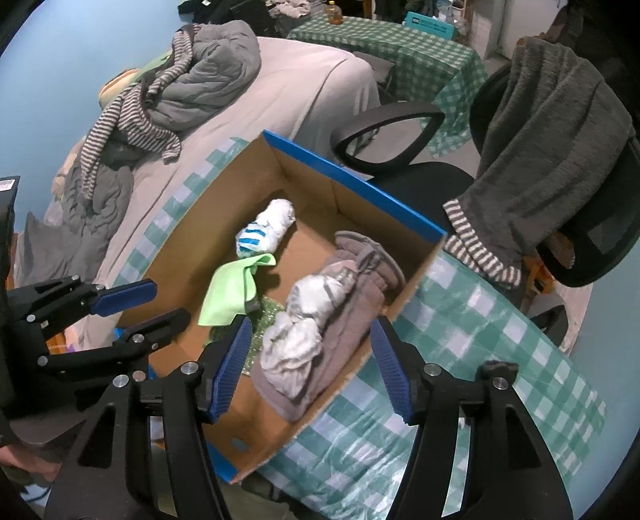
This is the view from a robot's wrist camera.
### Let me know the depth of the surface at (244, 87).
84.3 cm.

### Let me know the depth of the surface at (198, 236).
28.0 cm.

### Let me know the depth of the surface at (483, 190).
46.3 cm.

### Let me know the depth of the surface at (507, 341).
23.1 cm.

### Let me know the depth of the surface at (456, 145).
107.8 cm.

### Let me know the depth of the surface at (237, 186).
28.3 cm.

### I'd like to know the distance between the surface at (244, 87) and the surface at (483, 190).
97.1 cm.

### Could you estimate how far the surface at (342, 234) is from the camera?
27.0 cm.

